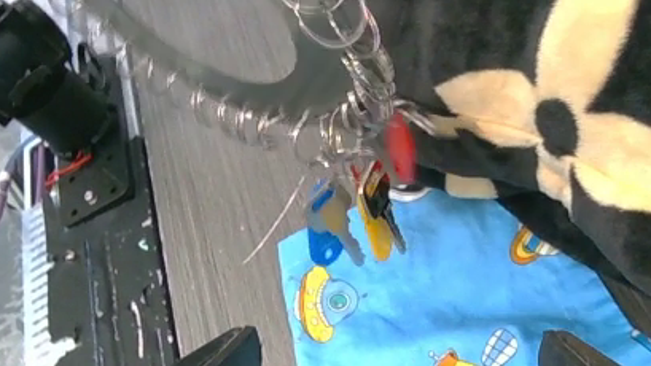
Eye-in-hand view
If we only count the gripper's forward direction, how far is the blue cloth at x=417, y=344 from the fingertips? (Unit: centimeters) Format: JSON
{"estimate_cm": 11.3}
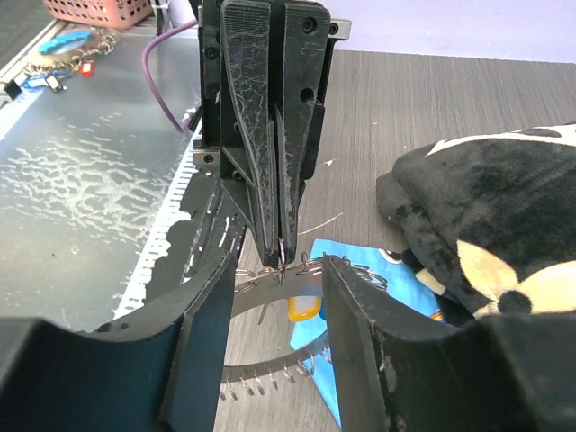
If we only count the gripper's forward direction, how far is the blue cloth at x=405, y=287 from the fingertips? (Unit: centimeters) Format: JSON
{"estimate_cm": 13.0}
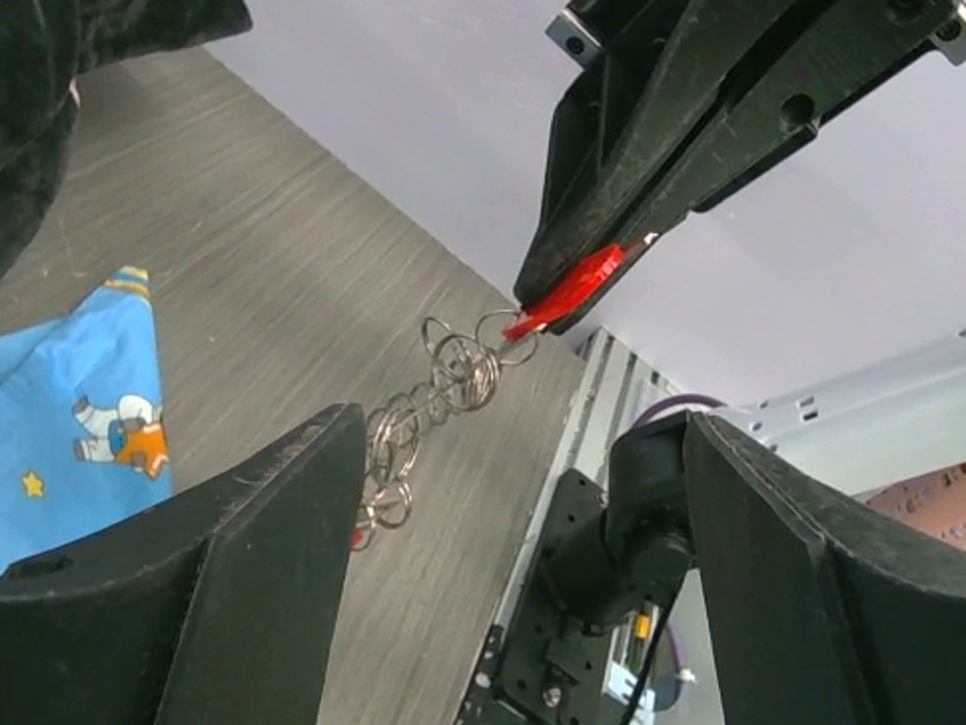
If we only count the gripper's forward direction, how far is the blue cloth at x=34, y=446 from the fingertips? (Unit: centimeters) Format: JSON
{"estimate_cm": 10.1}
